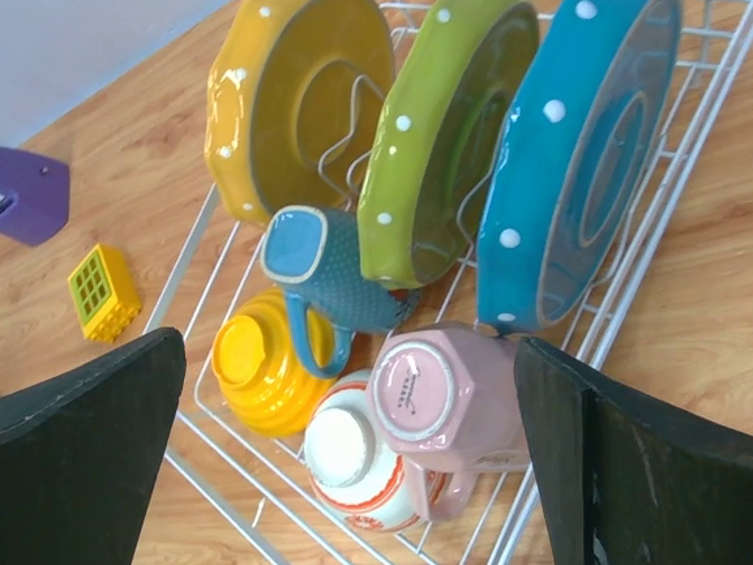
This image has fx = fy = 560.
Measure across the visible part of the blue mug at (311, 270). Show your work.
Physical size: about 10.2 cm
Opposite edges: (270, 222), (364, 332)
Size in the image = sqrt((364 - 270)^2 + (332 - 222)^2) = 145 px
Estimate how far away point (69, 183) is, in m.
0.79
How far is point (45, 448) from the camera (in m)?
0.09
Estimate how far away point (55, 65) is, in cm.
77.8
